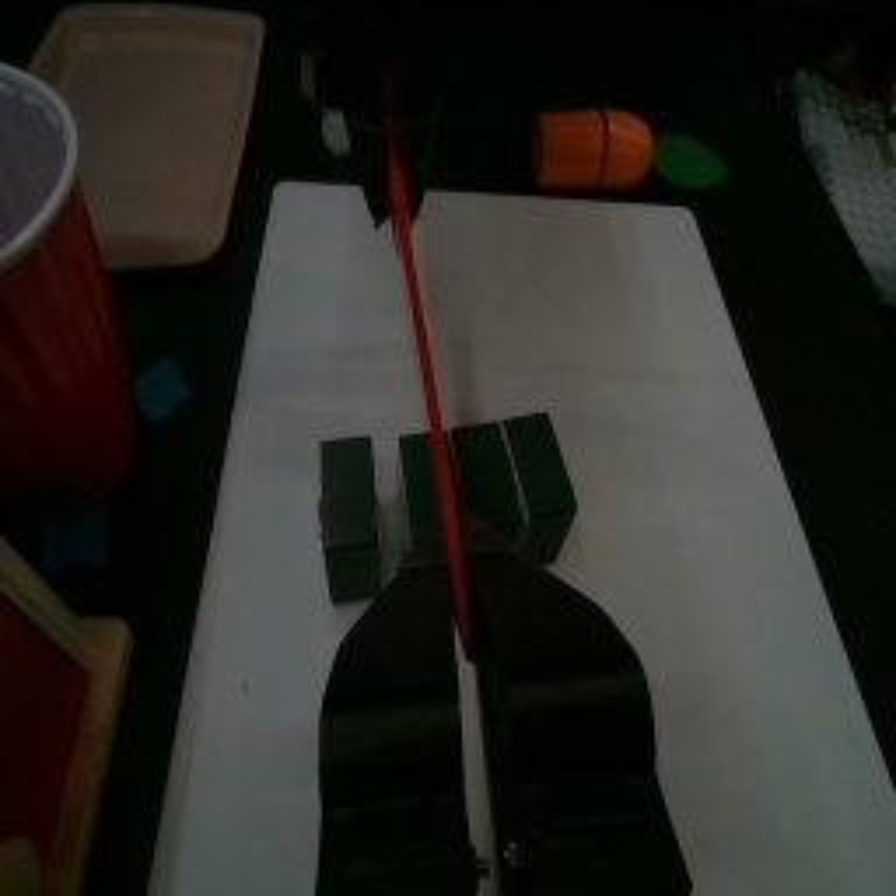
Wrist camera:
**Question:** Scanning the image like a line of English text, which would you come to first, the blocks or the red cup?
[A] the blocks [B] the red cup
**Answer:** B

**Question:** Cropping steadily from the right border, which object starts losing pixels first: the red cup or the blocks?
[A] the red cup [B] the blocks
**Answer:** B

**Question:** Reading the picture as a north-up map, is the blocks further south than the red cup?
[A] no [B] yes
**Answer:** B

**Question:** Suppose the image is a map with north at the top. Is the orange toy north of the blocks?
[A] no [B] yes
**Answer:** B

